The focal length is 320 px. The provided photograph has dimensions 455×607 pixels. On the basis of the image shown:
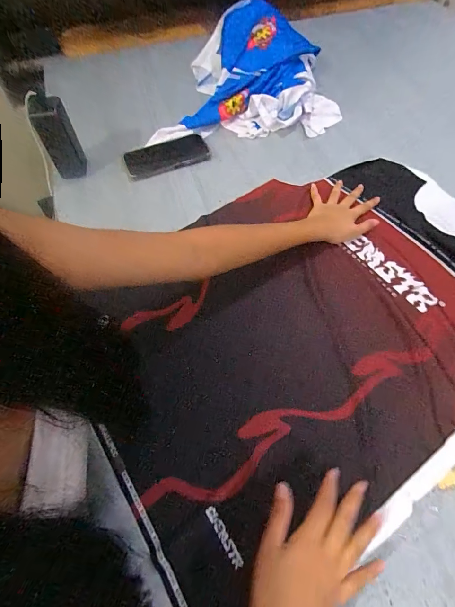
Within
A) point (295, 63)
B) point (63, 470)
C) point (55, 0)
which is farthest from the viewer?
point (55, 0)

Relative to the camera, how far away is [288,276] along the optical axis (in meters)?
0.518

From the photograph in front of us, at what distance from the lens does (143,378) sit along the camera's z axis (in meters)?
0.448

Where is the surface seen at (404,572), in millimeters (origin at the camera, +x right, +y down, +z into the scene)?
(185, 281, 334)

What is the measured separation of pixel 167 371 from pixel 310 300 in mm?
241

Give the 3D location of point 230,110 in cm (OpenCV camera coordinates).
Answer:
(0.7, -43.0, 71.1)

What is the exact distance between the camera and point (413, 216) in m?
0.582

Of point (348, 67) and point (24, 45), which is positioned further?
point (348, 67)

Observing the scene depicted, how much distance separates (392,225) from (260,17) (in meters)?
0.607

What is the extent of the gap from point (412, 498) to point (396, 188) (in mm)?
508

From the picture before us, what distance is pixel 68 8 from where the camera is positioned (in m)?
0.882

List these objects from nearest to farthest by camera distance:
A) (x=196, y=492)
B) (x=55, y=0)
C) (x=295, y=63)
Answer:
(x=196, y=492)
(x=295, y=63)
(x=55, y=0)

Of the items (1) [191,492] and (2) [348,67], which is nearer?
(1) [191,492]

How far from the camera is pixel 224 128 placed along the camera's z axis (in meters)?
0.722

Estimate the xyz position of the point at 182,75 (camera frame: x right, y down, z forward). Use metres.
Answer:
(-0.121, -0.617, 0.864)

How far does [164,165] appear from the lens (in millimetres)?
647

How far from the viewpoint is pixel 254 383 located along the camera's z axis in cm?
45.3

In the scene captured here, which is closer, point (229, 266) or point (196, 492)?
point (196, 492)

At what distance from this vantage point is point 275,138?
2.327 feet

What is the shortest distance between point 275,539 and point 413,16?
1453 millimetres

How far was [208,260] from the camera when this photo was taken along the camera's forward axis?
414 mm

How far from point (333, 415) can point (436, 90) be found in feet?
4.131

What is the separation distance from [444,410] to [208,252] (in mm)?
366
